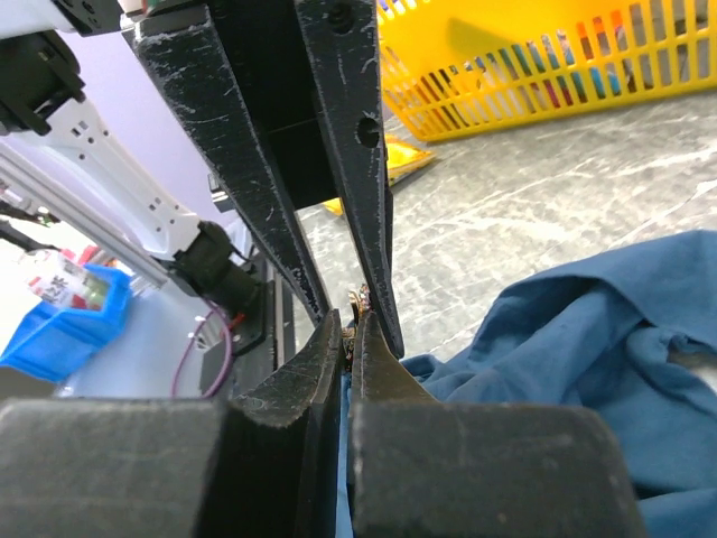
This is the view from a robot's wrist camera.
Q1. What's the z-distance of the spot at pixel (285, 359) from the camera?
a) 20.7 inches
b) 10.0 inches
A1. a

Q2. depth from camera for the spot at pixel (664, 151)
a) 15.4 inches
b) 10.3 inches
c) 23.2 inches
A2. a

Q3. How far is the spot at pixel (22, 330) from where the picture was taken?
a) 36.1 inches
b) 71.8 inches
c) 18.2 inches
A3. a

